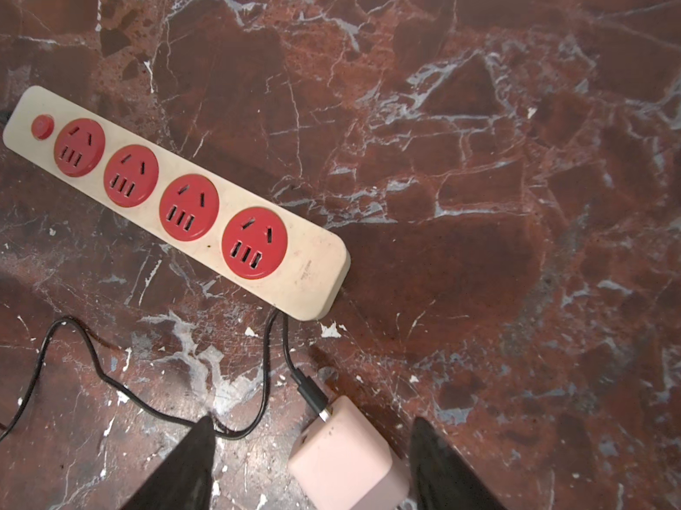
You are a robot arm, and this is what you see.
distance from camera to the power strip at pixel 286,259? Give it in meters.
0.15

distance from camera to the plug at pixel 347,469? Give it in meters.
0.14

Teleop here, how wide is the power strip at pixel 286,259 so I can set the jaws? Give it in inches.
2

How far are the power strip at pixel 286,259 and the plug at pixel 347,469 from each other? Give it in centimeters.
10

